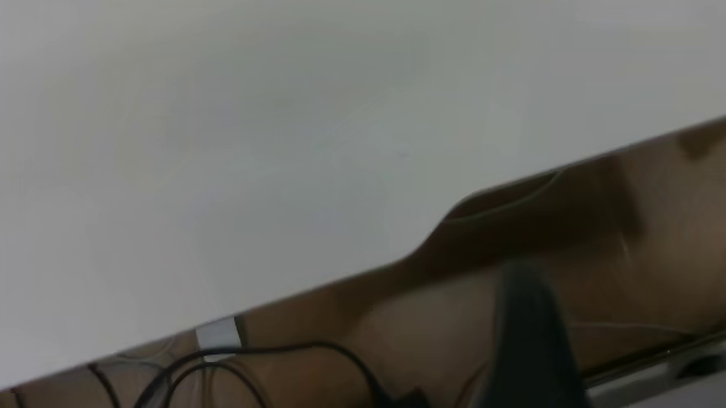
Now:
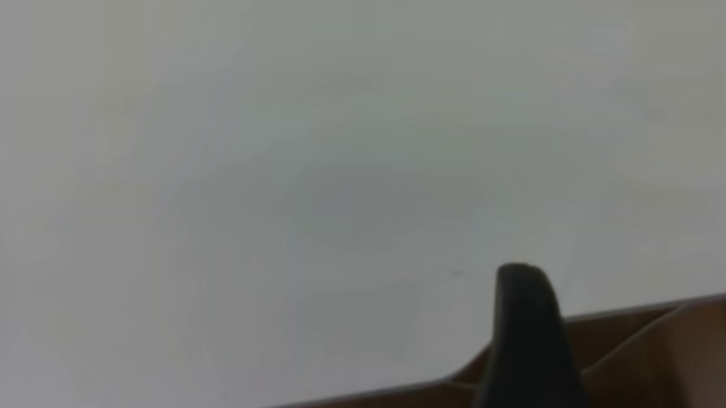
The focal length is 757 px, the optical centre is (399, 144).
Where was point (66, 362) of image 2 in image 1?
[9, 305]
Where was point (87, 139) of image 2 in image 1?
out of view
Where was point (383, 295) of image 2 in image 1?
[326, 188]
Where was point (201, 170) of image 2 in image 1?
[108, 84]
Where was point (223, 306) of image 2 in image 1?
[162, 224]
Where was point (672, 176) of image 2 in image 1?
[606, 20]
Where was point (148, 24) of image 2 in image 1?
out of view
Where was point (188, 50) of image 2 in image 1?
out of view
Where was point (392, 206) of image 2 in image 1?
[322, 94]
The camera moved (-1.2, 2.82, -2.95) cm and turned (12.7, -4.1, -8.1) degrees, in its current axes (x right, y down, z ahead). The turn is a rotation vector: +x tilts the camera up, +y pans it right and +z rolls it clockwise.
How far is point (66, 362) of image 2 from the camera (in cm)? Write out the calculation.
Match in image 1: (9, 305)
Lens distortion: small
Without the rotation = (9, 305) rotated by (-12.7, 4.1, 8.1) degrees = (21, 426)
Shift in y = 426 - 362 = 64 px
Pixels from centre = 426 - 144 = 282 px
Depth = (focal length * move down - pixels from centre * move ahead) / shift = (757 * 2.82 - 282 * (-2.95)) / 64 = (2134.74 - (-831.9)) / 64 = 2966.64 / 64 = 46.4 cm
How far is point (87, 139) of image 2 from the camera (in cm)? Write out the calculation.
Match in image 1: out of view, so can't triangulate
Depth by eye ~ 52.8 cm
